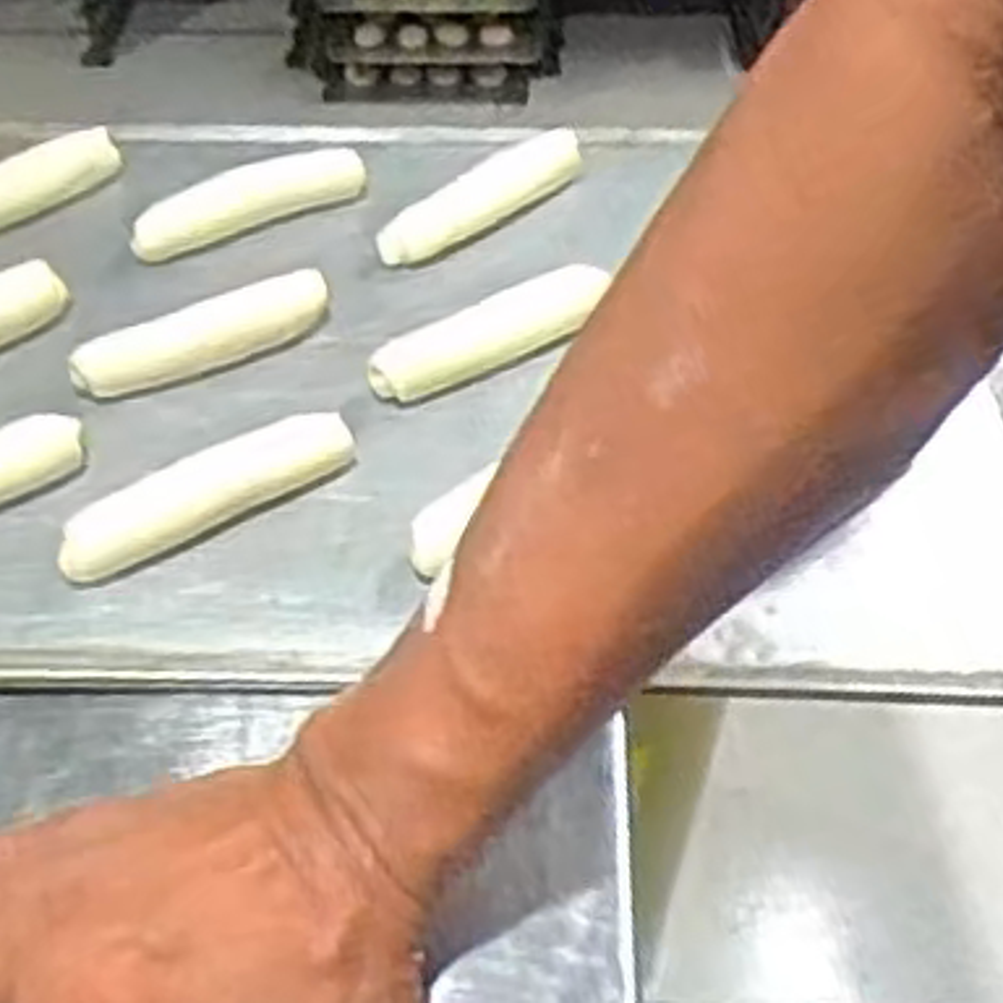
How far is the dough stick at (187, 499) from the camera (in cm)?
49.9
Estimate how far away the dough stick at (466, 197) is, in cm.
62.5
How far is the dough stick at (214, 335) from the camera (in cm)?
54.8
